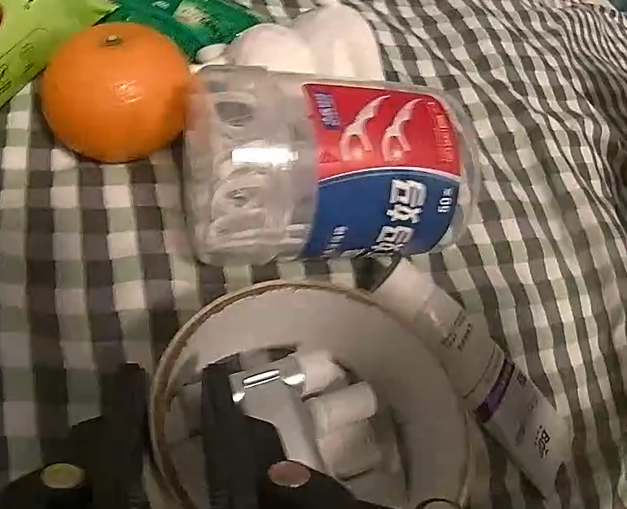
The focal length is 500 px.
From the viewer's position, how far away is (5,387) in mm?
118

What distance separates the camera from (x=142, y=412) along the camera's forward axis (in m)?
0.10

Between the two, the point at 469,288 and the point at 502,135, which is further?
the point at 502,135

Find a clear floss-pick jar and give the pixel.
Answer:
(326, 177)

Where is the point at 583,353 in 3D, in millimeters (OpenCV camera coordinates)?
(131, 44, 210)

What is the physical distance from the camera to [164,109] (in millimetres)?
158

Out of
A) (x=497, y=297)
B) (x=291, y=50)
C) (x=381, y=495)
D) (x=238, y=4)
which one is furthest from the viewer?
(x=238, y=4)

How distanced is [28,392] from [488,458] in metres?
0.16

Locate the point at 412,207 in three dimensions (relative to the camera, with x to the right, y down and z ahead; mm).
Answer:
(30, -14, 149)

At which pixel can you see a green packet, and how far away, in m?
[189, 10], 0.204 m

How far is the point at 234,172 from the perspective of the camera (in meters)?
0.13

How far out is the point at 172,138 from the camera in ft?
0.55

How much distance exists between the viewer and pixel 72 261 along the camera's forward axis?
0.15m

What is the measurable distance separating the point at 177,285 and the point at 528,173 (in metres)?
0.19

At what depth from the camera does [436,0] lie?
30.0cm

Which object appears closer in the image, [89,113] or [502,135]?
[89,113]

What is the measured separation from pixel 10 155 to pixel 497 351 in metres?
0.20

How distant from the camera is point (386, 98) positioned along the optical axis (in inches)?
5.81

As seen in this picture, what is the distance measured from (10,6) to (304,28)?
11.7 cm
